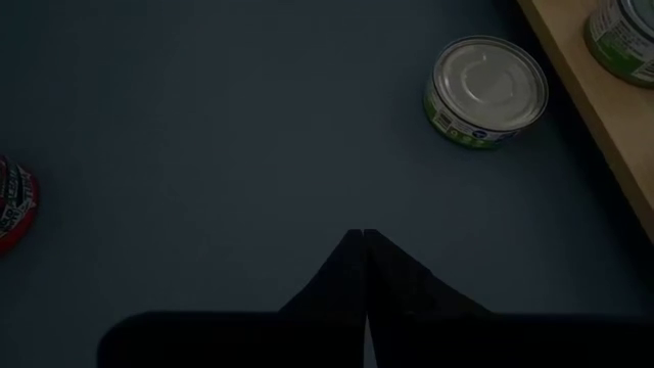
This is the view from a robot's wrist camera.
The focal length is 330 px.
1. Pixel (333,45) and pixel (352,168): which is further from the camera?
pixel (333,45)
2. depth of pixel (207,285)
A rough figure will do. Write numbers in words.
nine inches
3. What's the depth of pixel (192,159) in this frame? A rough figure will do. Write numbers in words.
ten inches
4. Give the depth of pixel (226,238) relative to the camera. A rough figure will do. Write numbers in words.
nine inches
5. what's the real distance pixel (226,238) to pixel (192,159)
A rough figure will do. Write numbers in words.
three inches
